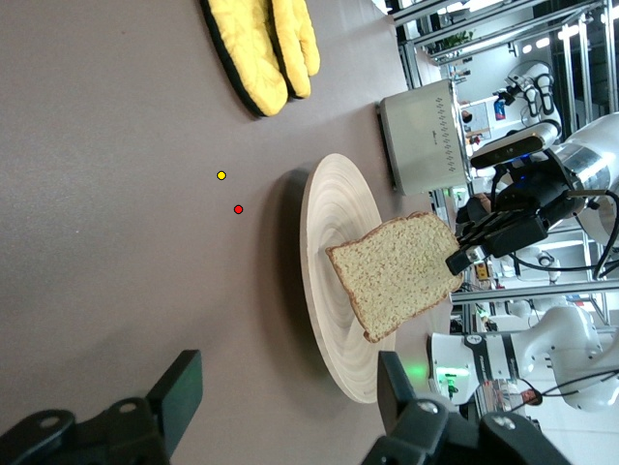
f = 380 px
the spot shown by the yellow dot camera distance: 0.316m
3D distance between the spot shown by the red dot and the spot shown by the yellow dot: 0.033m
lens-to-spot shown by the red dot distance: 0.331m
